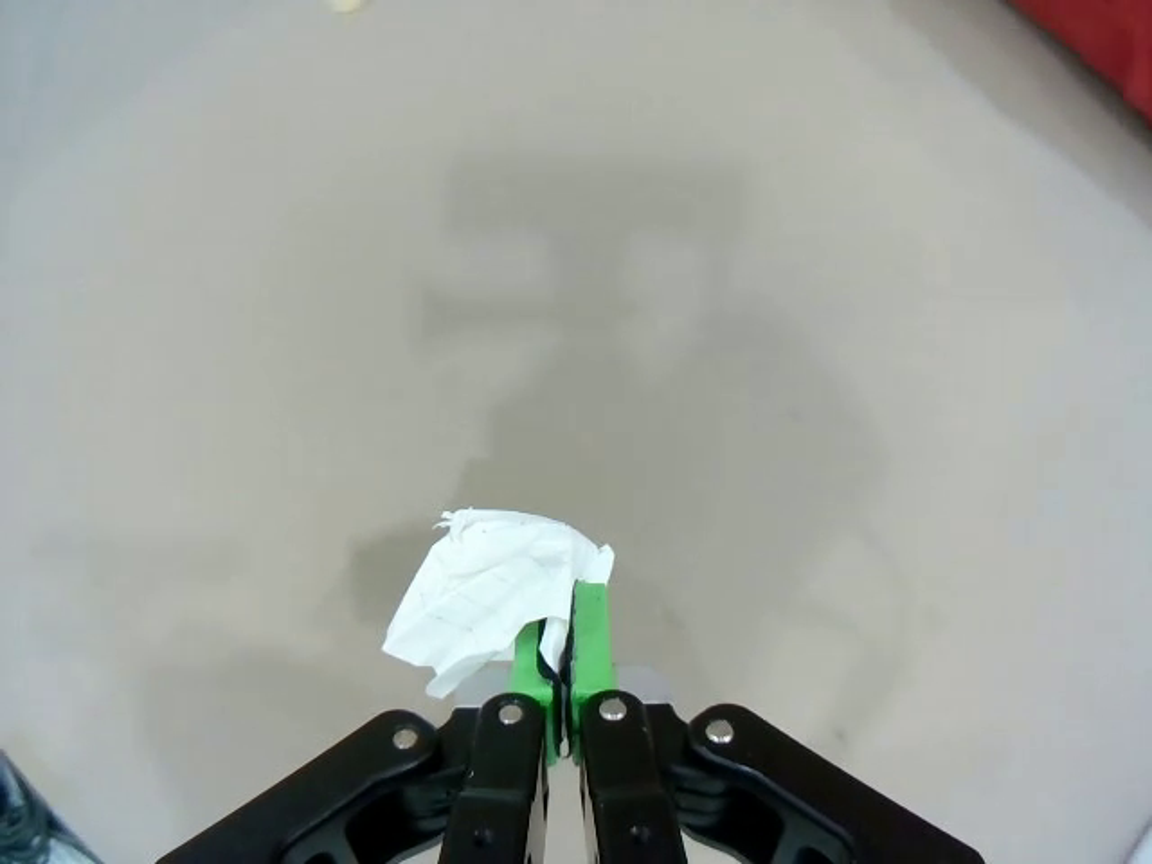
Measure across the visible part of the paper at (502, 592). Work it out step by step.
Actual size ≈ 4.2 cm
Edge pixels: (460, 682), (539, 517)
Apparent size = √((539 − 460)² + (682 − 517)²) = 183 px
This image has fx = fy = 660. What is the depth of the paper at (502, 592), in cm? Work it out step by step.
Depth = focal length × actual size / apparent size = 660 × 4.2 / 183 = 15.1 cm
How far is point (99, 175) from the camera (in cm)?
15.8
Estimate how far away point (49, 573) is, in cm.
18.7
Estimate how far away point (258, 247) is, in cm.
16.4
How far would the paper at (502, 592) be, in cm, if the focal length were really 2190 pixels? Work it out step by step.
Depth = focal length × actual size / apparent size = 2190 × 4.2 / 183 = 50.3 cm
